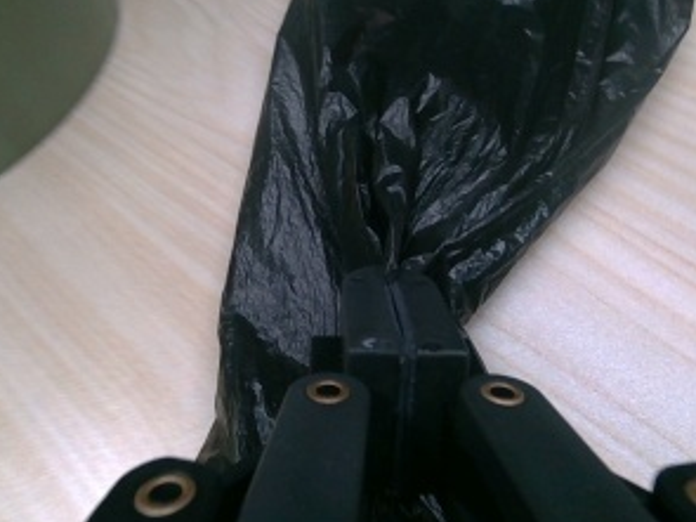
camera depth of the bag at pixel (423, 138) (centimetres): 13.1
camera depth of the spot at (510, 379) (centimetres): 7.4
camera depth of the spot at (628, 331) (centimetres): 12.3
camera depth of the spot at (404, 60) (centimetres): 15.0
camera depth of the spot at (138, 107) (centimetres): 16.2
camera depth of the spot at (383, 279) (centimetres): 9.4
